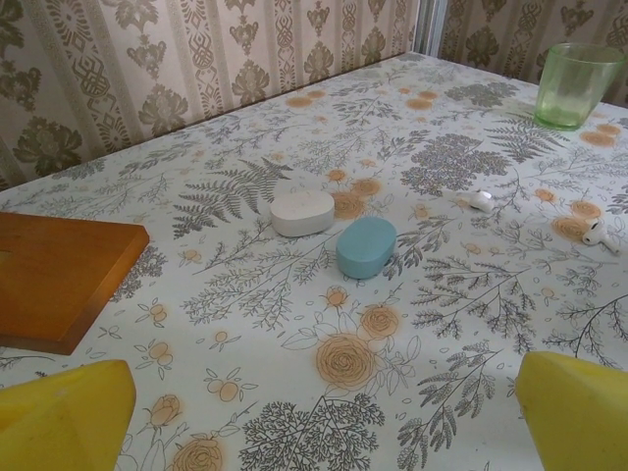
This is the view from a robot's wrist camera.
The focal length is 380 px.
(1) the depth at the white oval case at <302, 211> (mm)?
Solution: 340 millimeters from the camera.
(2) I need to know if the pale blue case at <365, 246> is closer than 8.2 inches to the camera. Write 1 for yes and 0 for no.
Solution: 0
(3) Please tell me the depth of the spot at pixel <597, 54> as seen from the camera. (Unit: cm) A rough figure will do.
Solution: About 49 centimeters from the camera.
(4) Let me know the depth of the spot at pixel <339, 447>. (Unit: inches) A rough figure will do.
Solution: That's 9 inches.
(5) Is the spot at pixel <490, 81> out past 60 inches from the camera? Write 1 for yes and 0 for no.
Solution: 0
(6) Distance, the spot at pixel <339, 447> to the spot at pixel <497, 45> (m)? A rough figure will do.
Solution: Estimated: 0.76 meters.
